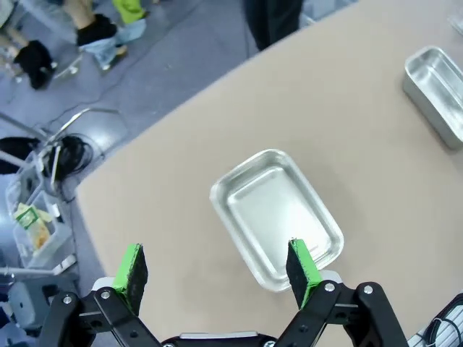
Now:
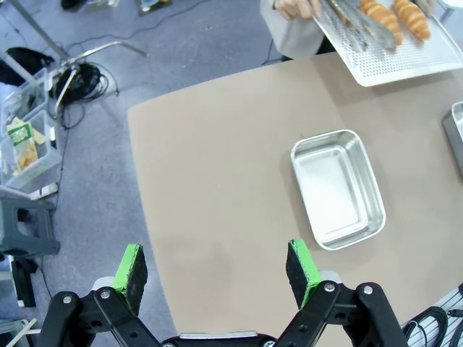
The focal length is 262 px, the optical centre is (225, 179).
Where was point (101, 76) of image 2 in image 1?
[84, 144]
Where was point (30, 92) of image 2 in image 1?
[26, 176]
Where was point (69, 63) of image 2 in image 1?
[51, 142]
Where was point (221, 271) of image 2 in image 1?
[190, 324]
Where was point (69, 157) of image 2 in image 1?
[77, 227]
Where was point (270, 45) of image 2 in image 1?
[230, 62]
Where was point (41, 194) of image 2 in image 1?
[62, 268]
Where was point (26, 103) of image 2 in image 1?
[25, 187]
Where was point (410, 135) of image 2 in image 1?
[361, 121]
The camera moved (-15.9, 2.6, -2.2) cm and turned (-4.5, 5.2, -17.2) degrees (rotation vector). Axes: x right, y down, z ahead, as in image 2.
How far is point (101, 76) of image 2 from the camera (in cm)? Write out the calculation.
Same point in image 1: (84, 144)
Lens distortion: too large to triangulate
Depth ≈ 159.9 cm
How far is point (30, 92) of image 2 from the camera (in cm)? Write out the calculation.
Same point in image 1: (26, 176)
Lens distortion: too large to triangulate
Depth ≈ 150.8 cm
